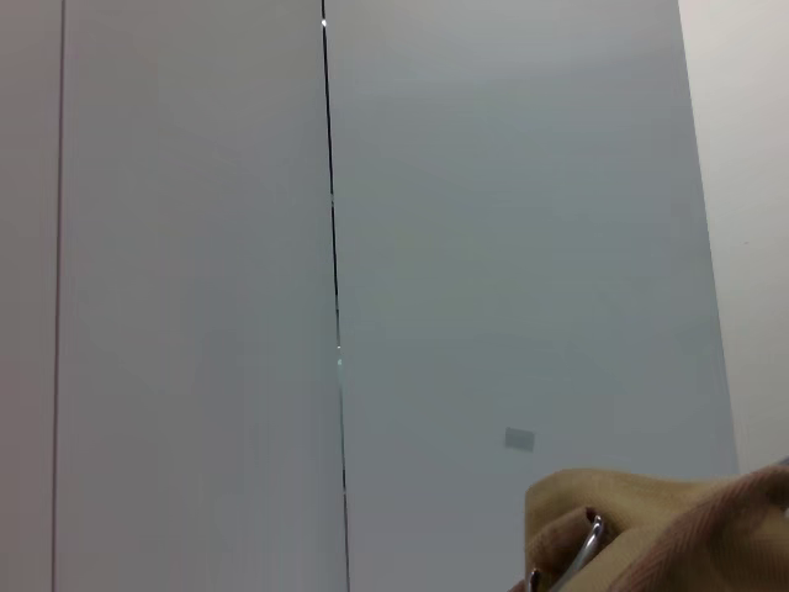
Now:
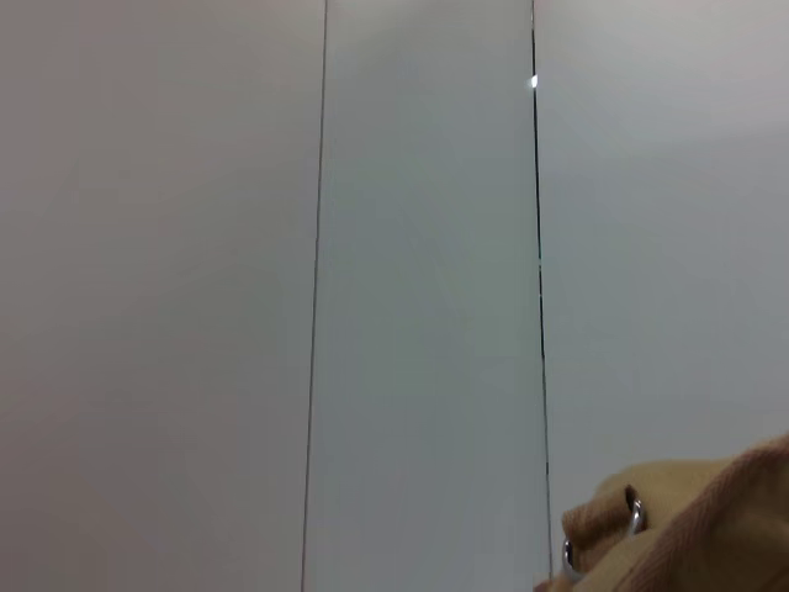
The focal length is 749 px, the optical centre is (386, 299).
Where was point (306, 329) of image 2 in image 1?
[48, 281]
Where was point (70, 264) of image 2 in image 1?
out of view
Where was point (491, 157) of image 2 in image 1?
[276, 88]
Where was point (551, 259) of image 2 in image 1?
[344, 201]
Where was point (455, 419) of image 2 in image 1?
[241, 373]
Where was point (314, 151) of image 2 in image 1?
[53, 66]
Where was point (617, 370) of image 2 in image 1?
[408, 313]
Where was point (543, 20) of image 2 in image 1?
out of view
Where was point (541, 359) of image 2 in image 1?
[335, 305]
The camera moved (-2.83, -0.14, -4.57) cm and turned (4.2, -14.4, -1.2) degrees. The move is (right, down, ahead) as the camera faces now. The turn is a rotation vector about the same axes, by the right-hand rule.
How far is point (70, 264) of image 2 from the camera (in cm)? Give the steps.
In image 1: out of view, so can't triangulate
Estimated depth ≈ 41.0 cm
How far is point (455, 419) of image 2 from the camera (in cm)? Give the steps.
In image 1: (241, 373)
Lens distortion: small
With the camera's turn undone = (241, 373) rotated by (-4.2, 14.4, 1.2) degrees = (429, 426)
Shift in x = 429 - 455 = -26 px
Pixels from centre = 429 - 386 = 43 px
Depth = (focal length * move right - pixels from centre * move ahead) / shift = (749 * (-2.83) - 43 * (-4.57)) / (-26) = (-2119.67 - (-196.51)) / (-26) = -1923.16 / (-26) = 74.0 cm
